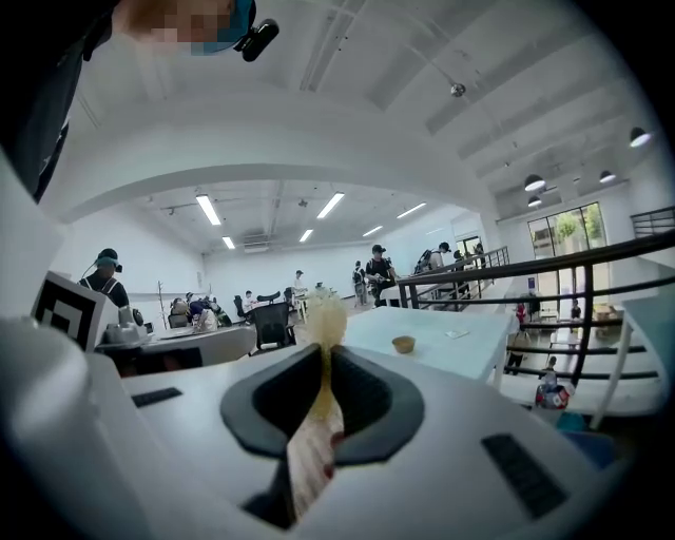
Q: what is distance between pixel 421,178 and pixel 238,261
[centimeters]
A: 548.5 centimeters
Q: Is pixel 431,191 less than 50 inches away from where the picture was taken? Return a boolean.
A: false
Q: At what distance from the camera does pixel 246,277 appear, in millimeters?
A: 5052 millimeters
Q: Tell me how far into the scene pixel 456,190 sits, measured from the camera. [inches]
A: 93.6 inches
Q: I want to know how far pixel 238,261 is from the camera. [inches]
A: 198.2 inches
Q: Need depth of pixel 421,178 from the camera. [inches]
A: 74.8 inches
